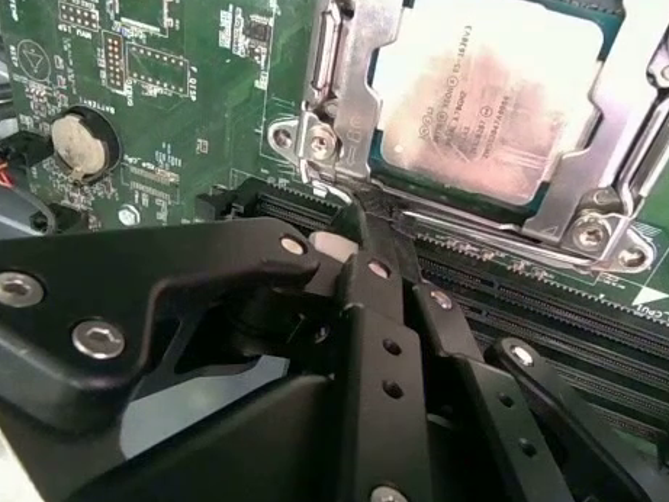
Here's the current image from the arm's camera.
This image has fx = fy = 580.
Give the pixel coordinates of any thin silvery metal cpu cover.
(359, 61)
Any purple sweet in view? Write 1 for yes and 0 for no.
0
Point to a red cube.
I'd need a view that shows the red cube, and this one doesn't.
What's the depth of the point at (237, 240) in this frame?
10.3 cm.
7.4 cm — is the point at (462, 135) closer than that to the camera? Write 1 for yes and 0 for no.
0
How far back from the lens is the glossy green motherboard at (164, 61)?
15.9 cm.
